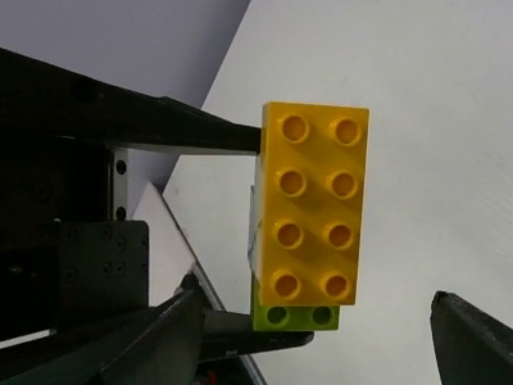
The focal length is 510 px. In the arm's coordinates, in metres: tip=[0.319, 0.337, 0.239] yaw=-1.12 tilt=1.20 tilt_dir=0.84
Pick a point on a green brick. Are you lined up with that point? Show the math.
Green brick: at (269, 317)
Where the gripper would land, going straight down: (360, 304)
Error right in the picture: about -0.034 m
Error up in the picture: about -0.004 m
Picture right, in the arm's axes = (cos(yaw), sin(yaw)) = (cos(-1.12), sin(-1.12)) = (0.436, -0.900)
Picture up, in the arm's axes = (-sin(yaw), cos(yaw)) = (0.900, 0.436)
Move = error right * picture right + error up * picture up = -0.034 * (0.436, -0.900) + (-0.004) * (0.900, 0.436) = (-0.018, 0.029) m
New position = tip + move = (0.319, 0.337) + (-0.018, 0.029) = (0.301, 0.366) m
Length of the move = sqrt((-0.018)^2 + 0.029^2) = 0.034 m
Lined up (within 0.02 m)? 0.034 >= 0.02, so no
